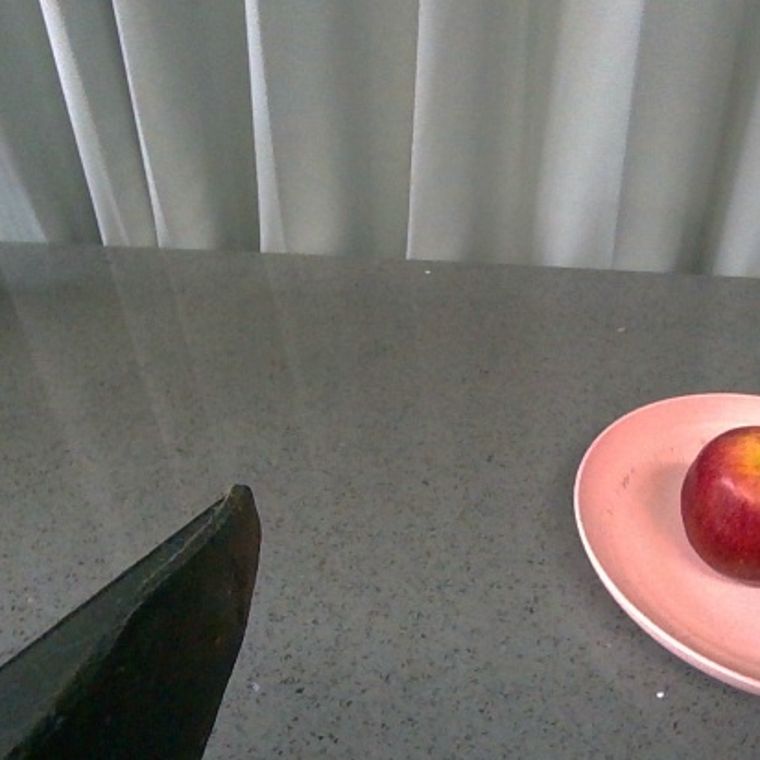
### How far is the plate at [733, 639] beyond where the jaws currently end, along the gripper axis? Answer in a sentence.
In the pointing direction, the distance still to close between the jaws and the plate at [733, 639] is 0.165 meters.

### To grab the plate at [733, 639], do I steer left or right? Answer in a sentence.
In the photo, the plate at [733, 639] is found to the right of the gripper.

